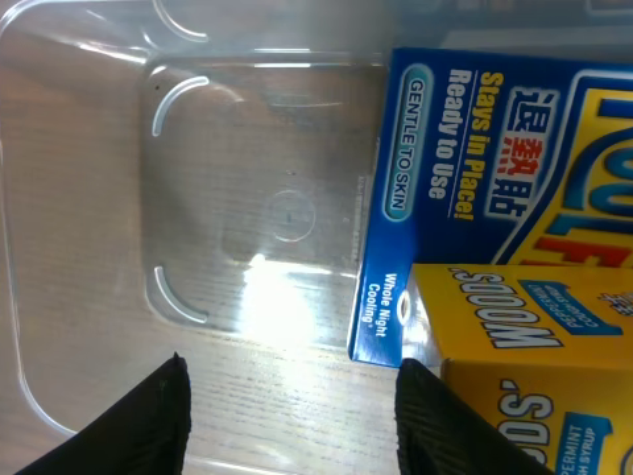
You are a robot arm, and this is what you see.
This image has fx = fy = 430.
1. What's the sideways correction so the jaws line up with the yellow box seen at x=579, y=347? Use a full sentence.
Laterally, the yellow box lies away from the gripper tips by 6.3 cm right.
2. What's the sideways correction so the jaws line up with the container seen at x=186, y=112? Use a full sentence.
Laterally, the container lies away from the gripper tips by 4.2 cm left.
3. How much distance separates the camera from the yellow box? Tell me briefly.
The depth of the yellow box is 9.3 cm.
4. Compute the depth of the container in camera coordinates. Use a full sentence.
In this image, the depth of the container is roughly 16.7 cm.
